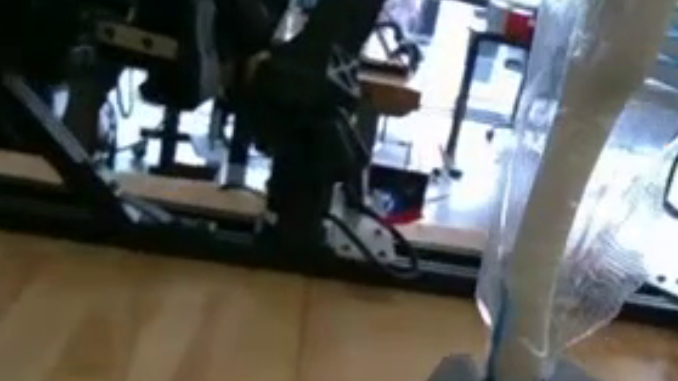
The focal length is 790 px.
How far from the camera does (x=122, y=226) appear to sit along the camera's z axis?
64.5cm

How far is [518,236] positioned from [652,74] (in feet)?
0.073

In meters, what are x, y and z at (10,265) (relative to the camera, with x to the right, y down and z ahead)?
(-0.228, 0.054, 0.588)

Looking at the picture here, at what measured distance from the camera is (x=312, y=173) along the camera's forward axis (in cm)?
63.9

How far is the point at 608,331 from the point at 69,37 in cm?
46.6

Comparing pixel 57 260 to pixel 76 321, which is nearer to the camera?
pixel 76 321

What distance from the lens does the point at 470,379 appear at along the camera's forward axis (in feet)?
0.306

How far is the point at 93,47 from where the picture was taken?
0.421 metres

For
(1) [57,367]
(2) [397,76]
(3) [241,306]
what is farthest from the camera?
(2) [397,76]

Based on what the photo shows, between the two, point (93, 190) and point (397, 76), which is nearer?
point (93, 190)

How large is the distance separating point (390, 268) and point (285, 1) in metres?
0.227

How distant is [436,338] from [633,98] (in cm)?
51.6

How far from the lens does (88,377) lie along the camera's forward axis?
469 millimetres

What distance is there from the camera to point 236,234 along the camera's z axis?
661mm

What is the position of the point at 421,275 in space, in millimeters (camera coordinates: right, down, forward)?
(69, 71, 656)

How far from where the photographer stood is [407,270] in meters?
0.655

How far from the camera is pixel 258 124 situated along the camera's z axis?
0.620 metres

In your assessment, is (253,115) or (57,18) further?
(253,115)

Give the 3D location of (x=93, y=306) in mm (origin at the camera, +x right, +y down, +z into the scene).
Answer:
(-161, 79, 549)

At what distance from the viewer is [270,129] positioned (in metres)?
0.621

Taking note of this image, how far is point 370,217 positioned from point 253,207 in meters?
0.137

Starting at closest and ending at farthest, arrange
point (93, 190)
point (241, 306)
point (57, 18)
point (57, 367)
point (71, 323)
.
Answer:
point (57, 18) → point (57, 367) → point (71, 323) → point (241, 306) → point (93, 190)
